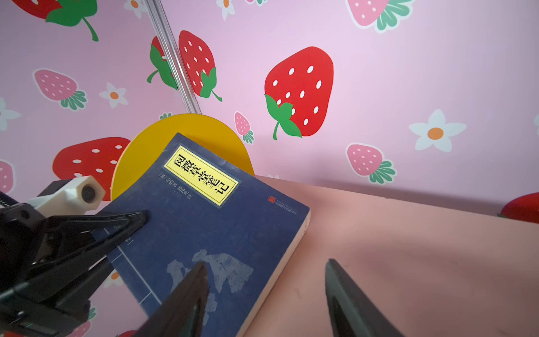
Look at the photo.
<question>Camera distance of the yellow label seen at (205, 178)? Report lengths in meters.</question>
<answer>~0.198 m</answer>
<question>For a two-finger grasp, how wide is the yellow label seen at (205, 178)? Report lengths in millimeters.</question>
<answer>~29 mm</answer>
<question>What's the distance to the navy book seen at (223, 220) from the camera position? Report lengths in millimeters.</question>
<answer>~171 mm</answer>
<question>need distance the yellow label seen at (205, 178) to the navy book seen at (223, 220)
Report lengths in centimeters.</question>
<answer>~5.0 cm</answer>
